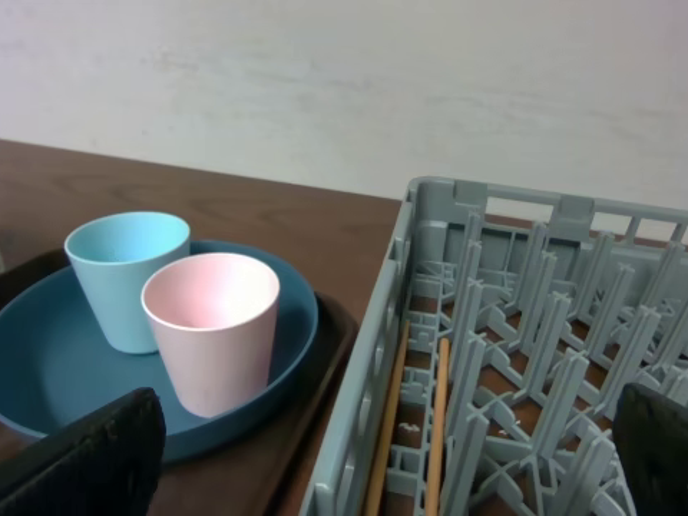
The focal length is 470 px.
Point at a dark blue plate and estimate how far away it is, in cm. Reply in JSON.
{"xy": [49, 371], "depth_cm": 30.3}
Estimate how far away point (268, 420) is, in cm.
29.6
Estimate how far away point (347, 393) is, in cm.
19.2
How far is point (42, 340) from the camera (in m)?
0.312
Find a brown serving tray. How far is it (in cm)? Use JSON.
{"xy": [228, 482], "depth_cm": 25.7}
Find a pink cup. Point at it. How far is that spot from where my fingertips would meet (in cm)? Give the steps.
Where the fingertips would meet: pixel (377, 426), depth ≈ 9.5 cm
Pink cup: pixel (208, 295), depth ≈ 30.0 cm
Forward = object depth - fingertip depth = 30.0 - 9.5 = 20.5 cm
Right of the fingertips ≈ -10.9 cm
Down from the fingertips ≈ -0.9 cm
Total distance = √(forward² + right² + down²) = √(20.5² + (-10.9)² + (-0.9)²) = 23.2 cm
